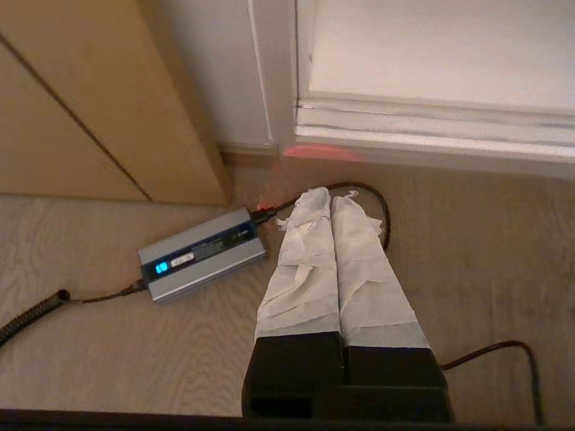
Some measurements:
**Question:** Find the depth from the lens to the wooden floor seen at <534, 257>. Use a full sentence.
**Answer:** From the lens, the wooden floor seen at <534, 257> is about 71.6 cm away.

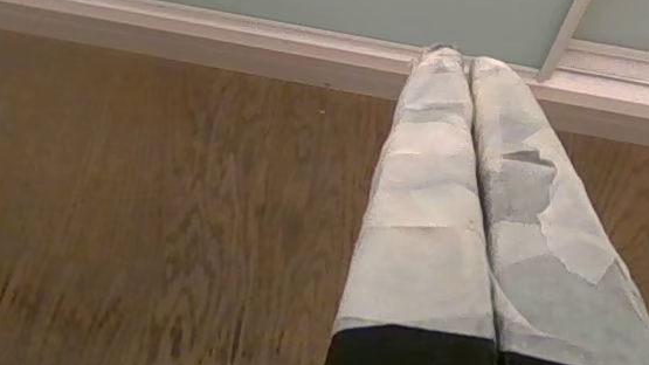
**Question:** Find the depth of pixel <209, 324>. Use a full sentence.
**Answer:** From the lens, pixel <209, 324> is about 69.0 cm away.

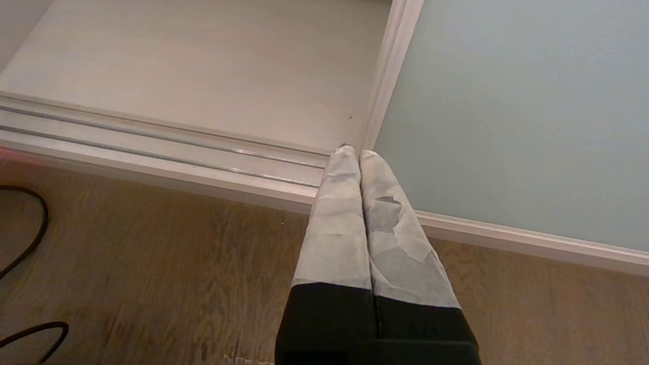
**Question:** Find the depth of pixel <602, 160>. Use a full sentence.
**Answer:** From the lens, pixel <602, 160> is about 44.6 cm away.

